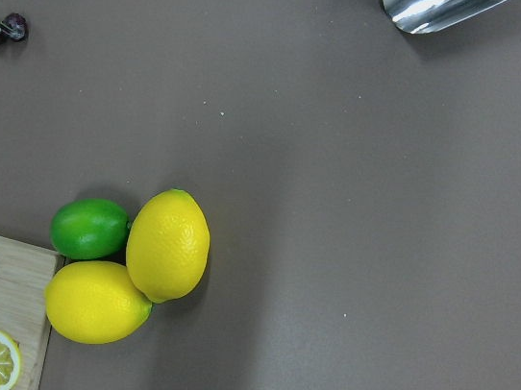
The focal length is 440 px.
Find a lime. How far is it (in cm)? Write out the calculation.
Pixel: (88, 229)
Edge pixels: (89, 199), (89, 258)
Apparent size = 258 - 199 = 59 px
Physical size ~ 5.0 cm
Distance = focal length * physical size / apparent size = 440 * 5.0 / 59 = 37.3 cm
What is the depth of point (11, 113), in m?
0.444
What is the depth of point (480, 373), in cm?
34.6
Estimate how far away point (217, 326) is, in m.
0.389
